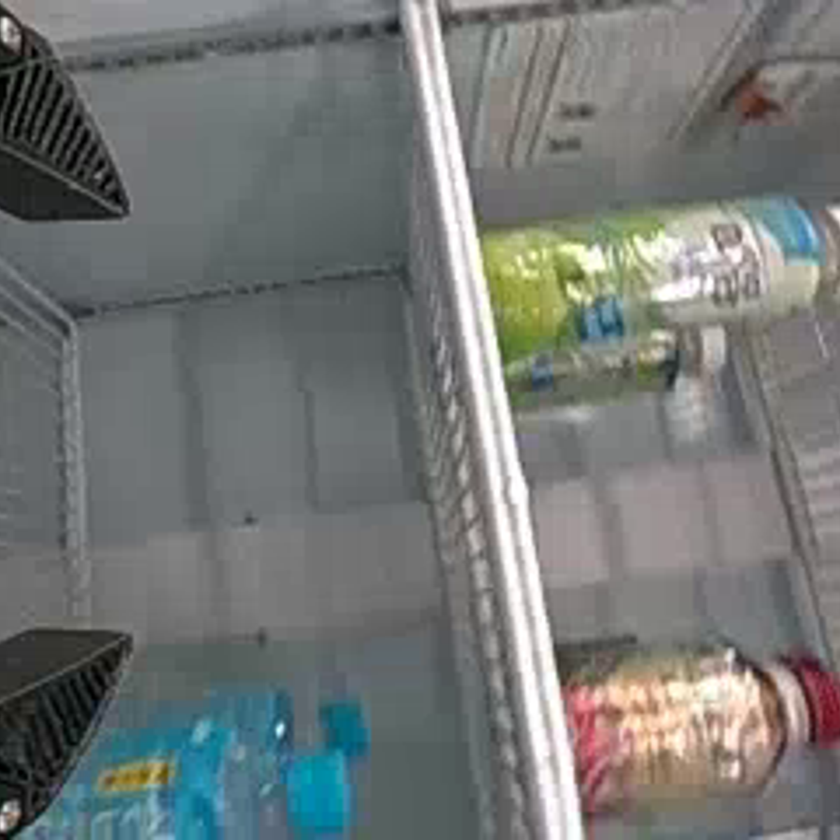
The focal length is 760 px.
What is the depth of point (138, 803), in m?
0.28
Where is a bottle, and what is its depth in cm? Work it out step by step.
Location: (691, 715)
Edges: (699, 645), (719, 794)
Size in pixels = √((719 − 699)² + (794 − 645)²) = 150 px
Real size ≈ 5.7 cm
Depth = focal length × real size ÷ size in pixels = 760 × 5.7 ÷ 150 = 28.9 cm
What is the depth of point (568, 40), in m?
0.39
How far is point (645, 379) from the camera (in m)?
0.46
